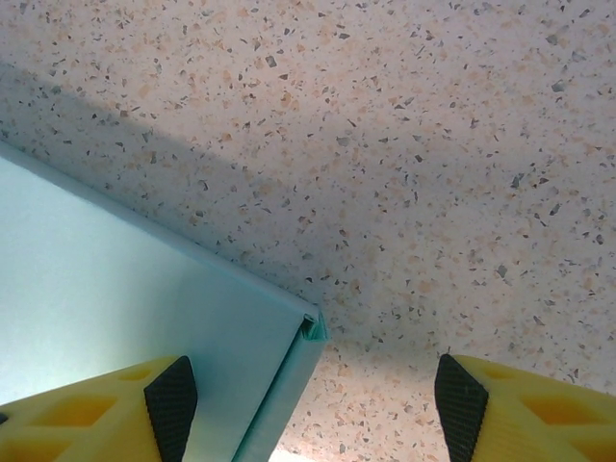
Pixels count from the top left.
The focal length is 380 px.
Could you tell me the side and height adjustment to line the gripper up with the box seen at (x=144, y=308)? Tell me briefly.
Translate 0.044 m to the left and 0.013 m up.
Robot, how far forward along the gripper's axis is the box seen at (x=144, y=308) from your fingertips? Tell me briefly.
The box seen at (x=144, y=308) is 0.010 m ahead.
